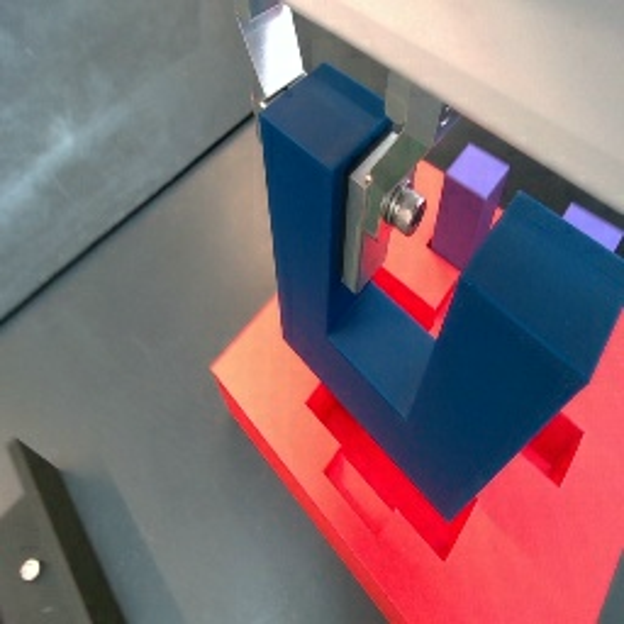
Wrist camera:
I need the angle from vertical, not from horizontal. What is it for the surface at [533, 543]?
87 degrees
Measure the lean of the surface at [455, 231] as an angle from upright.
0 degrees
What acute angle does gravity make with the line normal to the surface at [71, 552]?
89 degrees
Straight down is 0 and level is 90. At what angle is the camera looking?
36 degrees
